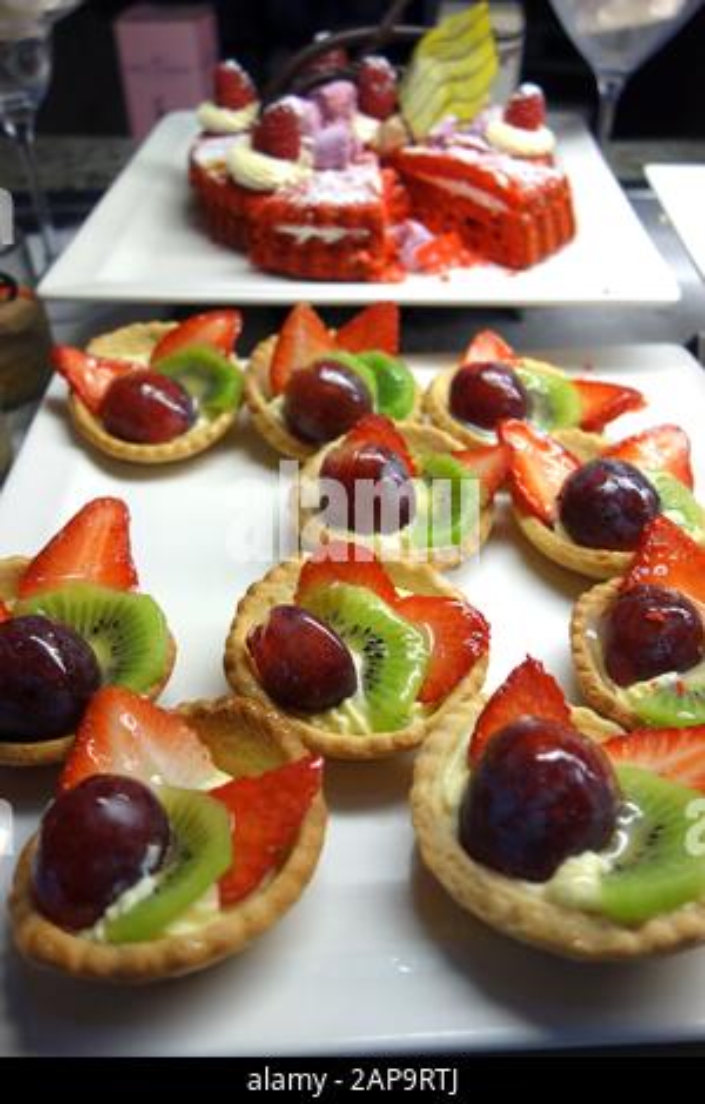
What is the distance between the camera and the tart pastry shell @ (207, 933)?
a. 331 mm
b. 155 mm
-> a
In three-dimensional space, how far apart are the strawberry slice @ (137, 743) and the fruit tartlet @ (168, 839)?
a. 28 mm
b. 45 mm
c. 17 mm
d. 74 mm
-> a
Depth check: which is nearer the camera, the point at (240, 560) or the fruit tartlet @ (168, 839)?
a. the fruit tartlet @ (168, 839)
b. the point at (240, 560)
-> a
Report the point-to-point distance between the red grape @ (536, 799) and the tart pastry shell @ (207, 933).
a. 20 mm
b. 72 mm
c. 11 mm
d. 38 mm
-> b
